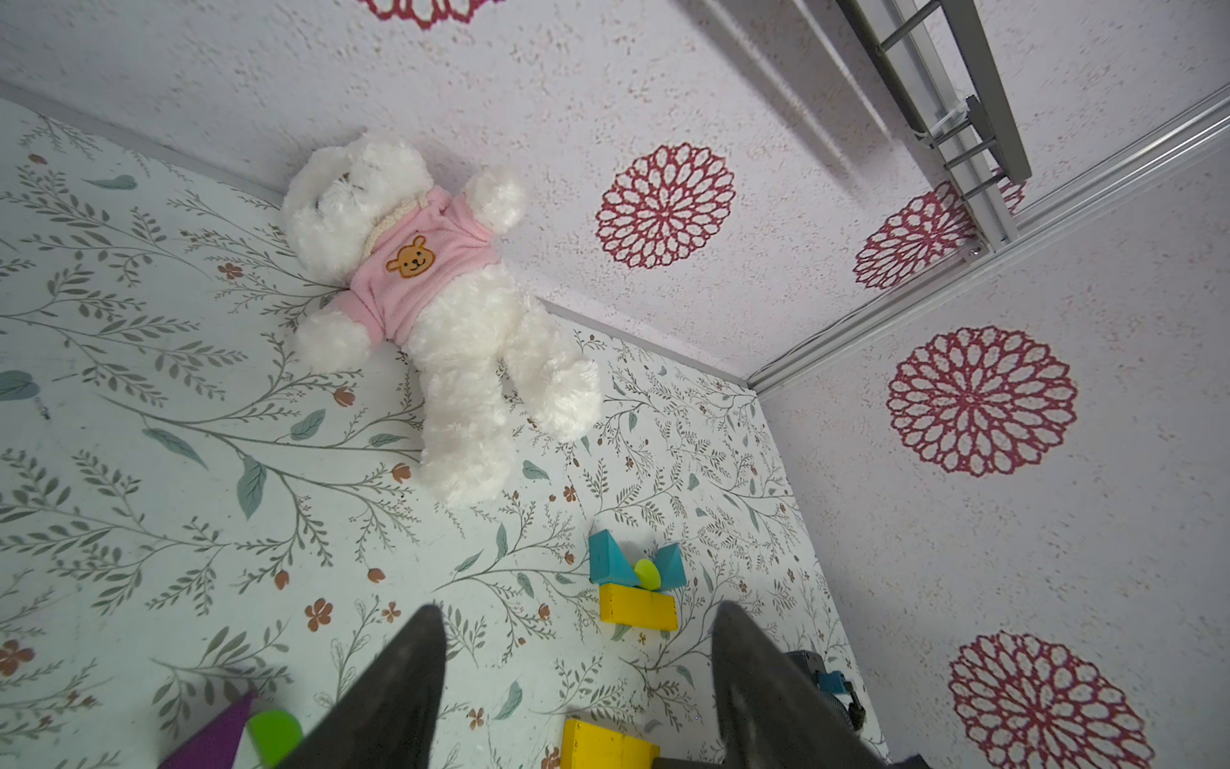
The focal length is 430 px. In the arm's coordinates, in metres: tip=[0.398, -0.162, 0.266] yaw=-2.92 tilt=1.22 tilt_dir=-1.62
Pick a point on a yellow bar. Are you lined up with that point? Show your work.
Yellow bar: pixel (634, 607)
Going straight down, the gripper lands at: (327, 695)
Error right in the image ≈ 0.237 m
Error up in the image ≈ 0.072 m
Image right, in the arm's axes = (cos(yaw), sin(yaw)) = (cos(-2.92), sin(-2.92)) = (-0.976, -0.220)
Image up, in the arm's axes = (-sin(yaw), cos(yaw)) = (0.220, -0.976)
Move = error right × image right + error up × image up = 0.237 × (-0.976, -0.220) + 0.072 × (0.220, -0.976) = (-0.215, -0.122) m
New position = tip + move = (0.398, -0.162) + (-0.215, -0.122) = (0.183, -0.284) m
Distance to move = √((-0.215)² + (-0.122)²) = 0.247 m
Lined up (within 0.02 m)? 0.247 ≥ 0.02, so no
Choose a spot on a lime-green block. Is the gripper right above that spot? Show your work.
Lime-green block: pixel (275, 730)
Going straight down, the gripper lands at: (327, 695)
Error right in the image ≈ -0.022 m
Error up in the image ≈ -0.017 m
Image right, in the arm's axes = (cos(yaw), sin(yaw)) = (cos(-2.92), sin(-2.92)) = (-0.976, -0.220)
Image up, in the arm's axes = (-sin(yaw), cos(yaw)) = (0.220, -0.976)
Move = error right × image right + error up × image up = -0.022 × (-0.976, -0.220) + (-0.017) × (0.220, -0.976) = (0.018, 0.021) m
New position = tip + move = (0.398, -0.162) + (0.018, 0.021) = (0.416, -0.141) m
Distance to move = √(0.018² + 0.021²) = 0.028 m
Lined up (within 0.02 m)? 0.028 ≥ 0.02, so no
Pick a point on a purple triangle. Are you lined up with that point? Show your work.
Purple triangle: pixel (215, 735)
Going straight down, the gripper lands at: (327, 695)
Error right in the image ≈ -0.049 m
Error up in the image ≈ -0.019 m
Image right, in the arm's axes = (cos(yaw), sin(yaw)) = (cos(-2.92), sin(-2.92)) = (-0.976, -0.220)
Image up, in the arm's axes = (-sin(yaw), cos(yaw)) = (0.220, -0.976)
Move = error right × image right + error up × image up = -0.049 × (-0.976, -0.220) + (-0.019) × (0.220, -0.976) = (0.044, 0.029) m
New position = tip + move = (0.398, -0.162) + (0.044, 0.029) = (0.442, -0.133) m
Distance to move = √(0.044² + 0.029²) = 0.053 m
Lined up (within 0.02 m)? 0.053 ≥ 0.02, so no
